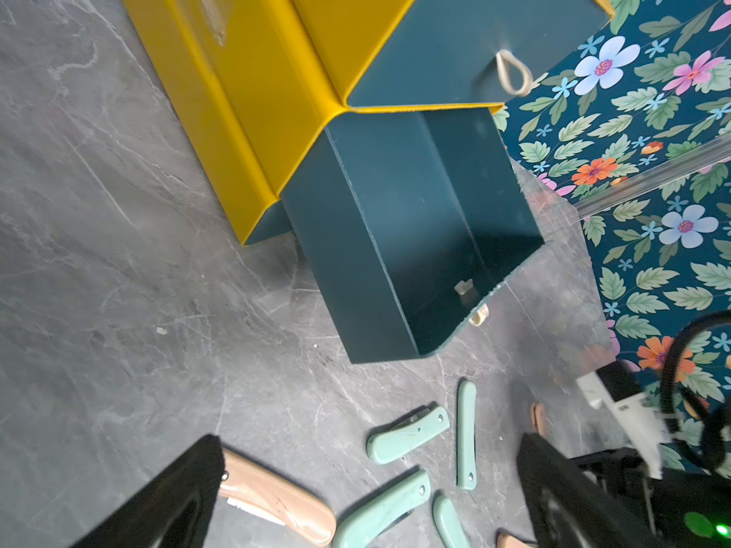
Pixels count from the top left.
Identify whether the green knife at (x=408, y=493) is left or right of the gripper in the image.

Right

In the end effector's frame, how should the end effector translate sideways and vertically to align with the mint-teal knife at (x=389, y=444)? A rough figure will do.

1 cm right / 15 cm down

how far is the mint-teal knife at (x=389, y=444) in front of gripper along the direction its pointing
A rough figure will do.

~11 cm

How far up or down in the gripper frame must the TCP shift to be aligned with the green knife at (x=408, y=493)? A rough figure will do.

18 cm down

